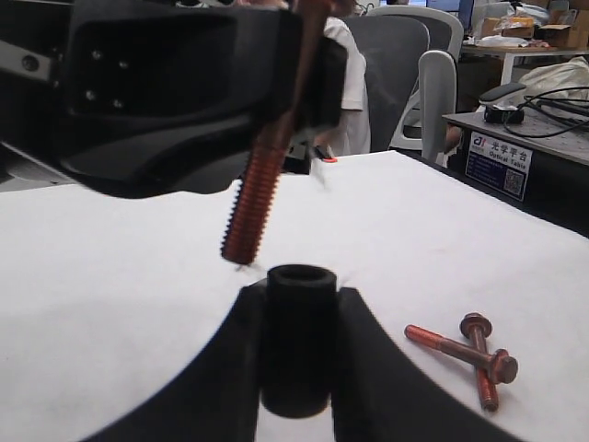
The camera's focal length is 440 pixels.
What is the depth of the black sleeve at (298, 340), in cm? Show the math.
True size ~ 3.6 cm
Opposite edges: (296, 418), (301, 265)
Apparent size = sqrt((301 - 296)**2 + (418 - 265)**2) = 153 px
Distance from the camera = focal length * true size / apparent size = 440 * 3.6 / 153 = 10.4 cm
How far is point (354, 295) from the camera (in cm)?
11.0
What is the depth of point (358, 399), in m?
0.070
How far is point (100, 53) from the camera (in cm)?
12.3
